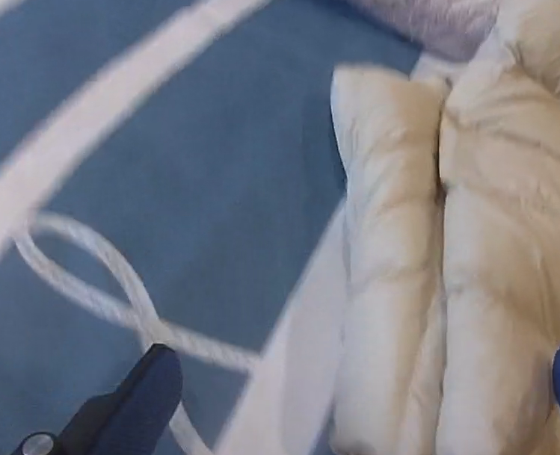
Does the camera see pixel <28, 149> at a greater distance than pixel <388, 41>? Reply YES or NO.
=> NO
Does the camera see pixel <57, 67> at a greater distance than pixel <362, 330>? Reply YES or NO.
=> YES
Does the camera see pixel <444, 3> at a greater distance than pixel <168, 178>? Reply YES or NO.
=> YES
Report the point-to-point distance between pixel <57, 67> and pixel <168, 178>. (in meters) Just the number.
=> 0.093
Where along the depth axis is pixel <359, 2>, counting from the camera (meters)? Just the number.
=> 0.266
